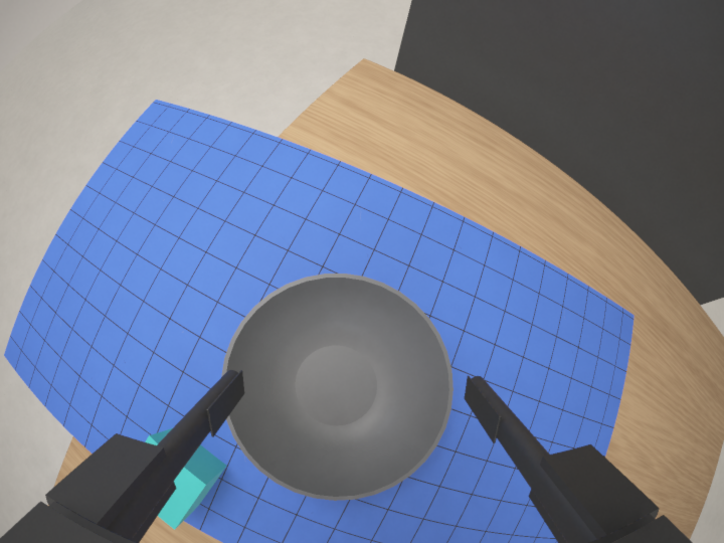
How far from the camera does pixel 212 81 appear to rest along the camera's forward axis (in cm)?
133.9

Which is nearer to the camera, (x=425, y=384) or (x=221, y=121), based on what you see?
(x=425, y=384)

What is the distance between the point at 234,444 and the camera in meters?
0.218

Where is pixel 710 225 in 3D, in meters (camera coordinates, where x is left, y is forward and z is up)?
(-0.647, 0.343, 0.085)

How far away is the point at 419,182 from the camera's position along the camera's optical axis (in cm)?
31.0

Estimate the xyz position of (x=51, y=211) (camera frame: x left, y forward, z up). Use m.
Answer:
(1.503, 1.034, 0.290)

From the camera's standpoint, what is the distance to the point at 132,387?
21.8cm

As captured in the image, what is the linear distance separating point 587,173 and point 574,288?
326 millimetres

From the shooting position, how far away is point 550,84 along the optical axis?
386 mm

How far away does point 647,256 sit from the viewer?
32.9 centimetres

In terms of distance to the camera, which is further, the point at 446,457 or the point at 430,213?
the point at 430,213

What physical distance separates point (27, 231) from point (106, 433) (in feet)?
5.497

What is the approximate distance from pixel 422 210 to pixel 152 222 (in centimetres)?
26.2

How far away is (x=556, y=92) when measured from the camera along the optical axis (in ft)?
1.278

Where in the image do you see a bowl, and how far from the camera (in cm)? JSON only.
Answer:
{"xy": [339, 386], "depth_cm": 23.9}

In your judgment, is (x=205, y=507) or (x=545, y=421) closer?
(x=205, y=507)

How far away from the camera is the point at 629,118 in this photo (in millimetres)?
336

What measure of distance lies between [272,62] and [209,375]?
67.27 inches
